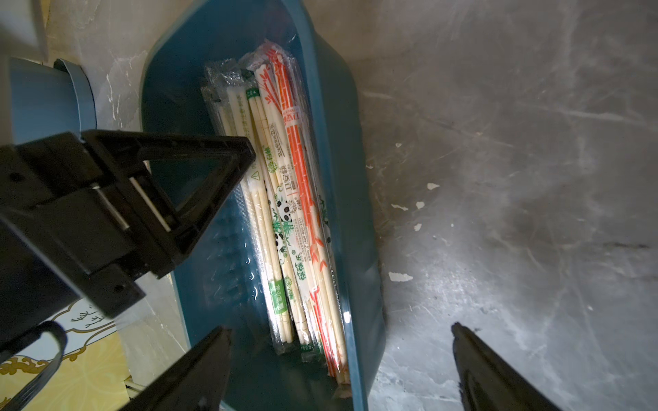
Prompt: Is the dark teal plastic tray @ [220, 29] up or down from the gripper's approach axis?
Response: up

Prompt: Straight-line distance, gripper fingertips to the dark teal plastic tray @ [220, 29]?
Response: 17.1 centimeters

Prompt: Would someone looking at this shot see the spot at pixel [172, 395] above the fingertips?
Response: no

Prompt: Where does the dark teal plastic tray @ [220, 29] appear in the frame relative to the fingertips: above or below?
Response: above

